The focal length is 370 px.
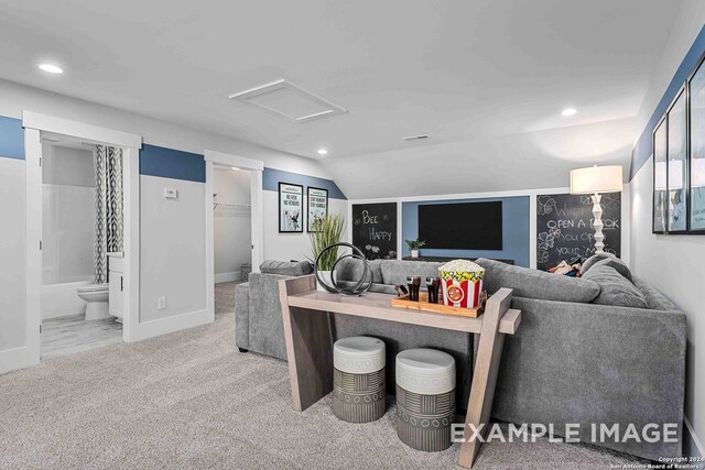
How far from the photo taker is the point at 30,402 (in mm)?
2307

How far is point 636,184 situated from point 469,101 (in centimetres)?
222

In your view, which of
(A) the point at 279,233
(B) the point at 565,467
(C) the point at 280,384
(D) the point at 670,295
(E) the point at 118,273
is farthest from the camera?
(A) the point at 279,233

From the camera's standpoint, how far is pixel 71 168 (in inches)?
198

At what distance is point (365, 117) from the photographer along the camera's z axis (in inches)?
153

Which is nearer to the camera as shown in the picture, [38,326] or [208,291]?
[38,326]

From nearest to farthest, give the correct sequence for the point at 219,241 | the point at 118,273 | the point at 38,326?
the point at 38,326 → the point at 118,273 → the point at 219,241

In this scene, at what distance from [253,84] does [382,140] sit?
222cm

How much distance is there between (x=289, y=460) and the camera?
171cm

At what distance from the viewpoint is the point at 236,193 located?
795cm

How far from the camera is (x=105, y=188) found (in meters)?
4.93

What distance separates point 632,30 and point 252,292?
123 inches

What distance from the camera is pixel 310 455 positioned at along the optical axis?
5.73ft

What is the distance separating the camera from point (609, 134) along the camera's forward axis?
4254 millimetres

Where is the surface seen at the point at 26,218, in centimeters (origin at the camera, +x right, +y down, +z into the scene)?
(-263, -13, 299)

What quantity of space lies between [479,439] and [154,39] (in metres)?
2.86

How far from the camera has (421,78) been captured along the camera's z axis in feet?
9.48

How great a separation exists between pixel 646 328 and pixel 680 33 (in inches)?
63.6

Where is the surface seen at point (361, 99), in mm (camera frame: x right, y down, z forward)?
(85, -1231, 3363)

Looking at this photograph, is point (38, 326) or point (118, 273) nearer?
point (38, 326)

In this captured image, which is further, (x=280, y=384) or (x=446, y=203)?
(x=446, y=203)

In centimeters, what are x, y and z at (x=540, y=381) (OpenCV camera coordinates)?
(94, 74, 186)

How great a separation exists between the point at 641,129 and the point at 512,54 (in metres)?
2.19
